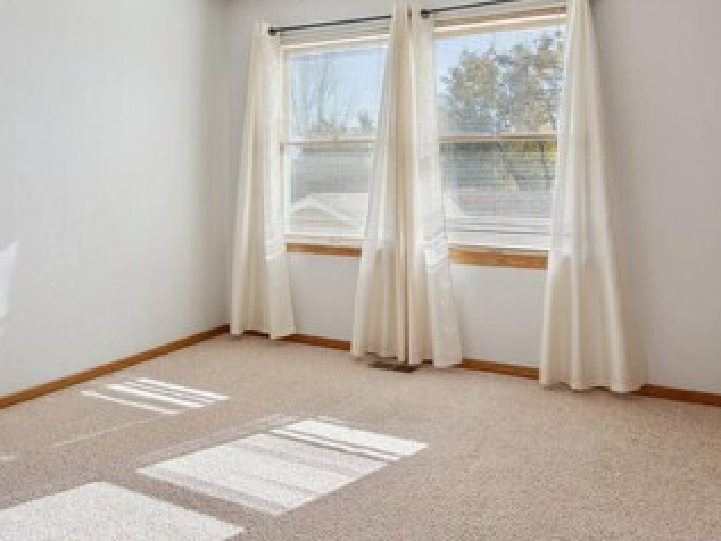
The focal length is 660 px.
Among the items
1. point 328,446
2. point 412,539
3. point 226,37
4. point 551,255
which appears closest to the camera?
point 412,539

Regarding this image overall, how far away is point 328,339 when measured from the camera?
184 inches

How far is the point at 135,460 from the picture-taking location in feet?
9.46

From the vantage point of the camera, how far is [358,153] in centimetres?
448

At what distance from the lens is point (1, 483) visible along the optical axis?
266 cm

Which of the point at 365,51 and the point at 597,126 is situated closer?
the point at 597,126

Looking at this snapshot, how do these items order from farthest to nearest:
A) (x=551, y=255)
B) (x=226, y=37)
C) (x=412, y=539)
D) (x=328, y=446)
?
(x=226, y=37) > (x=551, y=255) > (x=328, y=446) > (x=412, y=539)

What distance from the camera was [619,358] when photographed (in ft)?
11.8

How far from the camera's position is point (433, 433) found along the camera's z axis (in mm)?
3202

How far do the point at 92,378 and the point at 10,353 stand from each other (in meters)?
0.56

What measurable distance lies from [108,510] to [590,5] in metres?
3.36

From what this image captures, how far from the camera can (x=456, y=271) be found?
415cm

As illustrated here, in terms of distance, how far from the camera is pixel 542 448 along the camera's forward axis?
3.03 metres

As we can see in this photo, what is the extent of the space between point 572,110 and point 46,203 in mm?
2939

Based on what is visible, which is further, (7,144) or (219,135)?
(219,135)

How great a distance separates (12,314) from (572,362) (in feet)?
9.84

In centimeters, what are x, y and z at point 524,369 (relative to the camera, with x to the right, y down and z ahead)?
(97, 57, 403)

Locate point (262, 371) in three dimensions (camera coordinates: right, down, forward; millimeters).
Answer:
(-597, 596, 4106)

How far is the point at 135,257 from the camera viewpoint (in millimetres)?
4202

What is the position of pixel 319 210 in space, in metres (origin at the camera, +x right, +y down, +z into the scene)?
(-0.30, -0.45, 4.70)

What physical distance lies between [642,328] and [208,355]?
2.66m

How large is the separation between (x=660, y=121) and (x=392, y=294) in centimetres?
187

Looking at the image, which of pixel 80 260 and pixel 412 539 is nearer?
pixel 412 539
